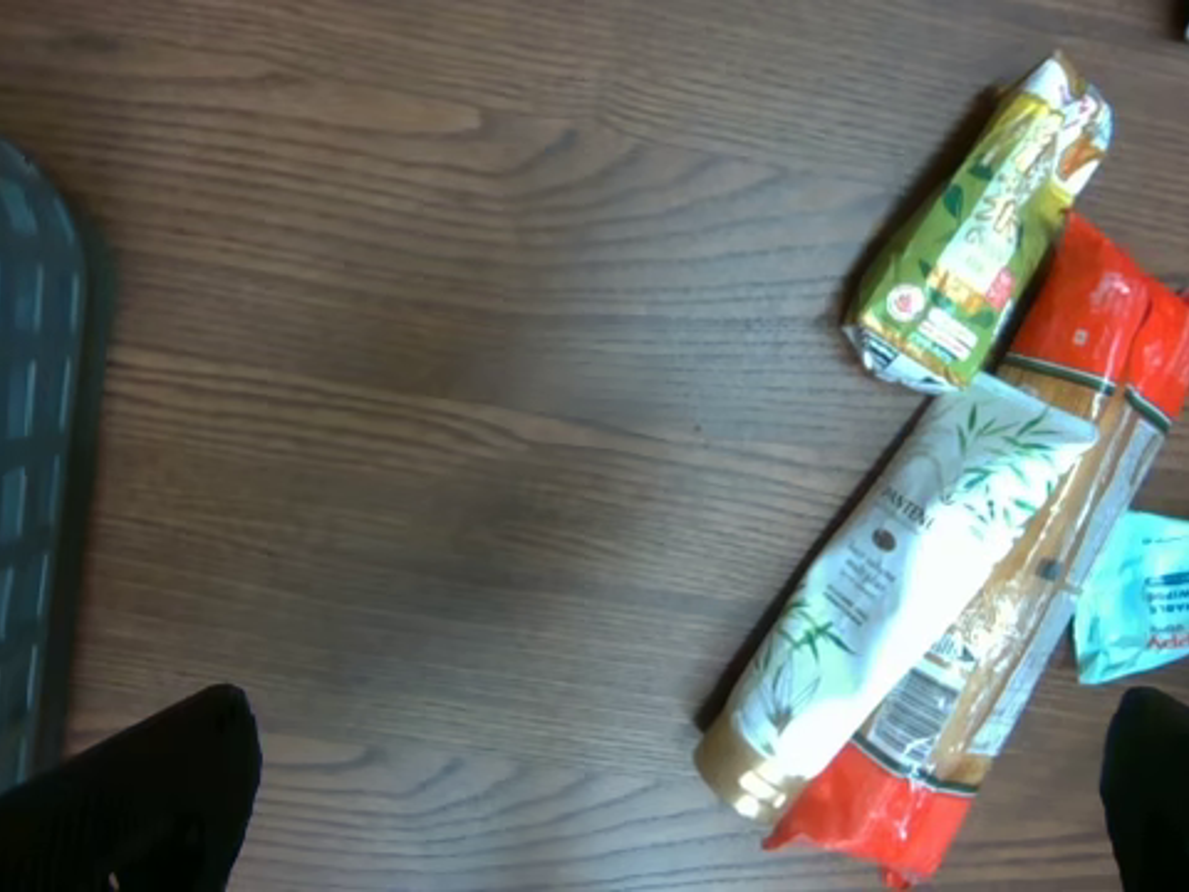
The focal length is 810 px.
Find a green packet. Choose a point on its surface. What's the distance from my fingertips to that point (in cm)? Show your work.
Where the fingertips would meet: at (658, 733), depth: about 9.5 cm
Green packet: at (952, 271), depth: about 31.6 cm
Ahead = object depth - fingertip depth = 31.6 - 9.5 = 22.1 cm
Right of the fingertips: about 11.3 cm
Down from the fingertips: about -10.4 cm
Straight-line distance = sqrt(ahead^2 + right^2 + down^2) = sqrt(22.1^2 + 11.3^2 + (-10.4)^2) = 26.9 cm
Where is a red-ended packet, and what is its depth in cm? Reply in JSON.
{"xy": [1113, 343], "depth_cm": 32.3}
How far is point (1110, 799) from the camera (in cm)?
8.8
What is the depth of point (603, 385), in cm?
35.6
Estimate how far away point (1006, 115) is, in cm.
31.3
